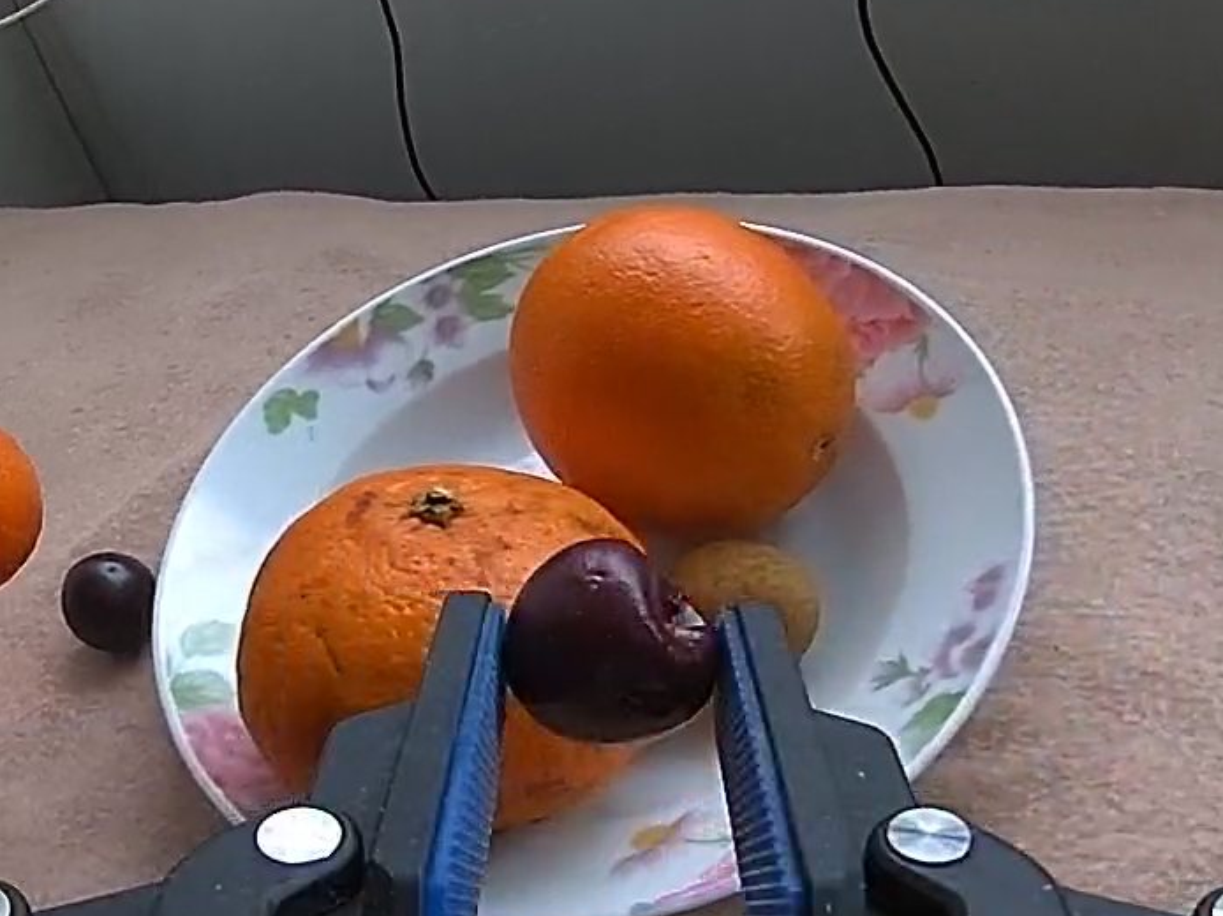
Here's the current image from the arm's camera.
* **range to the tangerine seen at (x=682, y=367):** 19.6 cm
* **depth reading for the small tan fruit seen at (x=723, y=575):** 19.3 cm
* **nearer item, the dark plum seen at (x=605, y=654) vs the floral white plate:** the dark plum
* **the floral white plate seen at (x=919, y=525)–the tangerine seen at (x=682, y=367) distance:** 5.7 cm
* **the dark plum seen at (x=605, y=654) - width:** 2.2 cm
